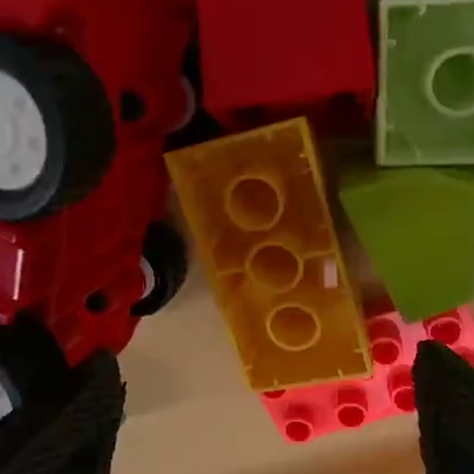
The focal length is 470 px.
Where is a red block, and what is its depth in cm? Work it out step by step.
Pixel: (284, 21)
Edge pixels: (202, 53), (369, 36)
Apparent span = √((369 - 202)² + (53 - 36)²) = 168 px
Real span ≈ 3.2 cm
Distance from the camera = focal length × real span / apparent span = 470 × 3.2 / 168 = 9.0 cm
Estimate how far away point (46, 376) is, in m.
0.074
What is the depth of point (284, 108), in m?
0.095
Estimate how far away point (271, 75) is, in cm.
9.1
